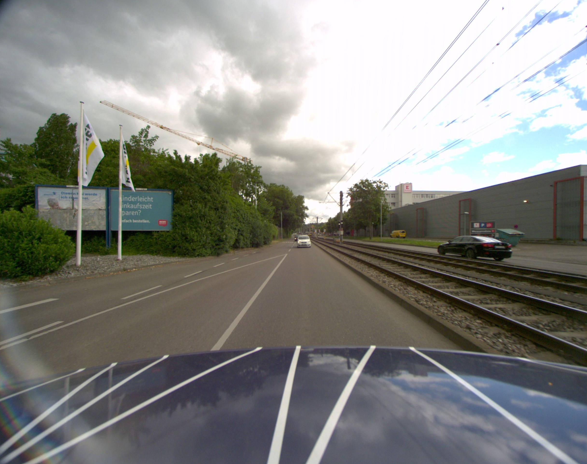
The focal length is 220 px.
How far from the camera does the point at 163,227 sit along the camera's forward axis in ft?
49.3

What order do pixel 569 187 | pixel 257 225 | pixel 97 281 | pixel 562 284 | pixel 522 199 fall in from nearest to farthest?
1. pixel 562 284
2. pixel 97 281
3. pixel 257 225
4. pixel 569 187
5. pixel 522 199

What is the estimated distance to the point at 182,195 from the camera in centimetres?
1511

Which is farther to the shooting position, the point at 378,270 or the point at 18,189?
the point at 18,189

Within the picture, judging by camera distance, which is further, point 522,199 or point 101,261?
point 522,199

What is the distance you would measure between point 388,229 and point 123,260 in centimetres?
7634

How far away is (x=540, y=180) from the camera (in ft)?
96.4

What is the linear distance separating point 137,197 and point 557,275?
2101cm

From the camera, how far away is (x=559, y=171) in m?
27.2

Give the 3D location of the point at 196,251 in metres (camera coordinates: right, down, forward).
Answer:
(-6.43, 1.30, 14.73)

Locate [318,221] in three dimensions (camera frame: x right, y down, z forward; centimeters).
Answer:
(894, -354, 7708)

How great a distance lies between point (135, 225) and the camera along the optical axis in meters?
14.7

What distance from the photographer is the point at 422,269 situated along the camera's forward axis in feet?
29.7

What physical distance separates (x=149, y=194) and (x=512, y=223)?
46.9 meters

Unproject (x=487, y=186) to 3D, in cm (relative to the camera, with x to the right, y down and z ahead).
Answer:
(3353, -787, 3746)

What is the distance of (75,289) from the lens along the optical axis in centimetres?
733

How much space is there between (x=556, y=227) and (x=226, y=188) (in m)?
40.7

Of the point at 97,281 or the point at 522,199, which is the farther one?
the point at 522,199

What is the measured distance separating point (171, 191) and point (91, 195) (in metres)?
4.71

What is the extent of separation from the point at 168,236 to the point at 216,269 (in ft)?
17.2

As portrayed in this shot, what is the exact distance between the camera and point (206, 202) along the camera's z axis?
51.0 ft

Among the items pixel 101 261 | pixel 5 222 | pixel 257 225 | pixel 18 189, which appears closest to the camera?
pixel 5 222

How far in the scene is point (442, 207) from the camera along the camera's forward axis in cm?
4856
